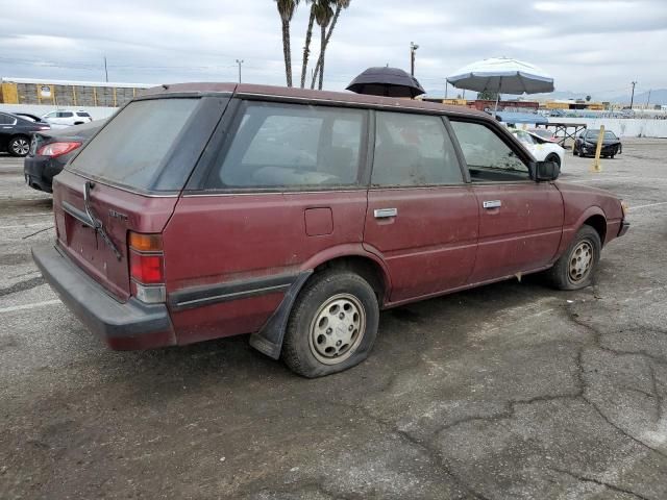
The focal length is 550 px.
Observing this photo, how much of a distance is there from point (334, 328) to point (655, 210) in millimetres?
9028

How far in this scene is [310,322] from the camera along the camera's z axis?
10.4ft

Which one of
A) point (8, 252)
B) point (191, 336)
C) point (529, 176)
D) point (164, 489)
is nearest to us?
point (164, 489)

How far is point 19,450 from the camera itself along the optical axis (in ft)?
8.45

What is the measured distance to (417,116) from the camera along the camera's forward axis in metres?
3.72

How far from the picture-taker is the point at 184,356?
11.8 ft

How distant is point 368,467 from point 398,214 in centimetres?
154

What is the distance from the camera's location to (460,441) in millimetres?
2748

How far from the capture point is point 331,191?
3.17 m

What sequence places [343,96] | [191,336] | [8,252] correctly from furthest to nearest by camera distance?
1. [8,252]
2. [343,96]
3. [191,336]

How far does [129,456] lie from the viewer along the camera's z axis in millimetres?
2561

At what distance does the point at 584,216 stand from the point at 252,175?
129 inches

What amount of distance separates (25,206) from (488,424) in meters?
8.08

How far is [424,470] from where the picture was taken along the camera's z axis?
2514 millimetres

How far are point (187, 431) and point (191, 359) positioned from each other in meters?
0.84

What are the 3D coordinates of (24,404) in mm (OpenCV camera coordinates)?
(-1654, 828, 2955)

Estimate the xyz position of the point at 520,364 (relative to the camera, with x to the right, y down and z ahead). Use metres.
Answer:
(1.23, 0.75, 3.62)

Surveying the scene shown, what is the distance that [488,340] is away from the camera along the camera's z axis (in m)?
4.00

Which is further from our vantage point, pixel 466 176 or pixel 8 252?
pixel 8 252

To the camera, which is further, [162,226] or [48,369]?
[48,369]

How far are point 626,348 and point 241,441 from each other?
9.19 feet

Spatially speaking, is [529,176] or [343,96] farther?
[529,176]

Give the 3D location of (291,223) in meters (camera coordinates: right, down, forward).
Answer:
(-0.23, -0.14, 2.94)
